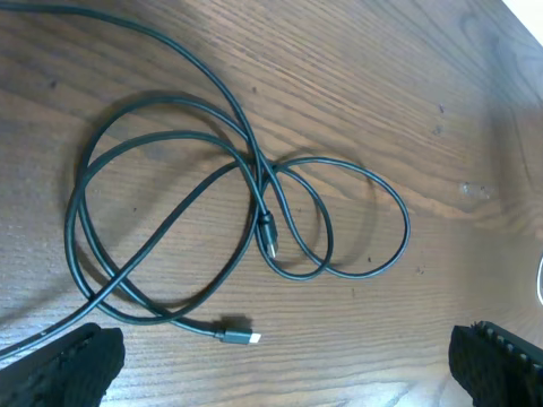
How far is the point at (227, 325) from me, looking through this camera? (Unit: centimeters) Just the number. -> 25.6
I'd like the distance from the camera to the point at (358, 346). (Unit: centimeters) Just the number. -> 33.4
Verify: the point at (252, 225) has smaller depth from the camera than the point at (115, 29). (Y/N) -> N.
